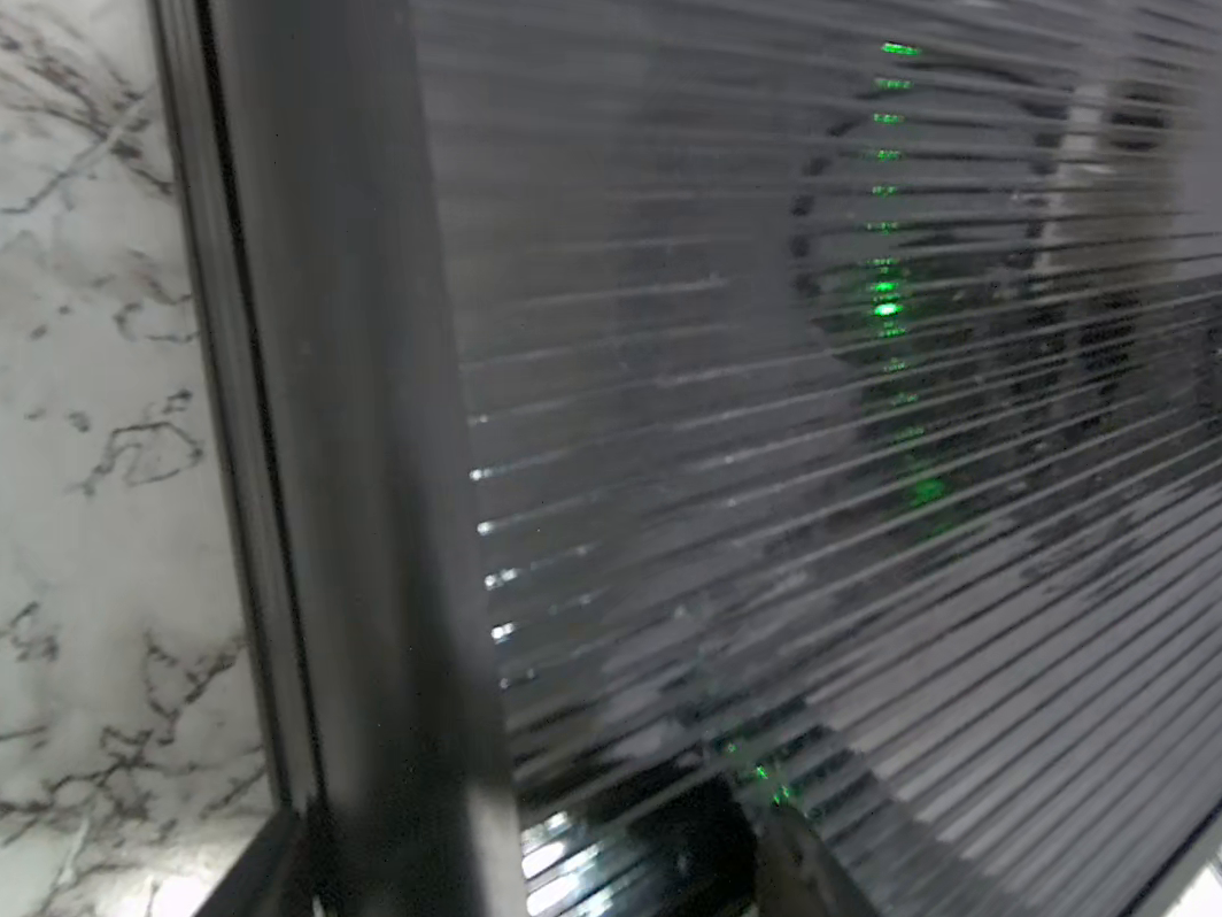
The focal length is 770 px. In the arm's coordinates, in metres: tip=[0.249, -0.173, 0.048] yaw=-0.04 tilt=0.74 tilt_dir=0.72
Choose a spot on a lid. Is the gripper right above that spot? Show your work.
Lid: at (822, 302)
Going straight down, the gripper lands at: (508, 835)
Offset right in the image ≈ 0.042 m
Offset up in the image ≈ 0.063 m
Image right, in the arm's axes = (cos(yaw), sin(yaw)) = (cos(-0.04), sin(-0.04)) = (0.999, -0.040)
Image up, in the arm's axes = (-sin(yaw), cos(yaw)) = (0.040, 0.999)
Move = offset right × image right + offset up × image up = 0.042 × (0.999, -0.040) + 0.063 × (0.040, 0.999) = (0.044, 0.061) m
New position = tip + move = (0.249, -0.173) + (0.044, 0.061) = (0.293, -0.112) m
Length of the move = √(0.044² + 0.061²) = 0.075 m
Lined up (within 0.02 m)? 0.075 ≥ 0.02, so no
